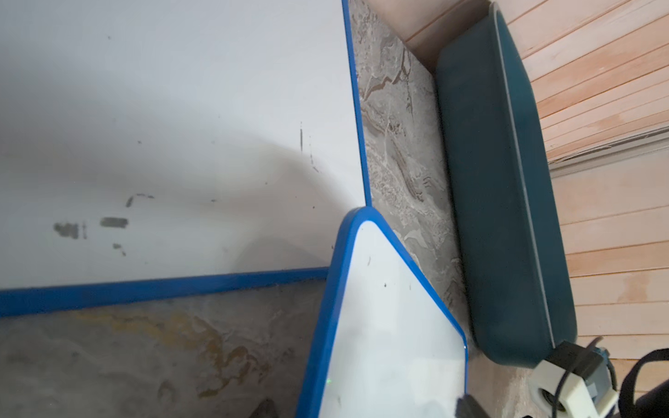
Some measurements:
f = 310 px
<question>Could you tell me how far apart the surface at column 366, row 100 and the surface at column 36, row 102 really are?</question>
<answer>The surface at column 366, row 100 and the surface at column 36, row 102 are 17.3 cm apart.</answer>
<question>The surface at column 57, row 122 — depth?</question>
<answer>The range from the camera to the surface at column 57, row 122 is 9.4 cm.</answer>
<question>What's the range from the camera to the surface at column 261, row 280?</question>
<answer>From the look of it, the surface at column 261, row 280 is 12.9 cm from the camera.</answer>
<question>Please determine how far apart the surface at column 120, row 39 and the surface at column 606, row 311 are.</question>
<answer>The estimated distance from the surface at column 606, row 311 to the surface at column 120, row 39 is 93.6 cm.</answer>
<question>Can you tell how far the surface at column 606, row 311 is from the camera?</question>
<answer>The range from the camera to the surface at column 606, row 311 is 64.9 cm.</answer>
<question>Which of the surface at column 120, row 39 and the surface at column 570, row 10 is the camera farther from?</question>
<answer>Depth comparison of the surface at column 120, row 39 and the surface at column 570, row 10: the farther is the surface at column 570, row 10.</answer>
<question>How far apart, point to point, are the surface at column 261, row 280 and the surface at column 57, row 122?</question>
<answer>The direct distance between the surface at column 261, row 280 and the surface at column 57, row 122 works out to 7.5 cm.</answer>
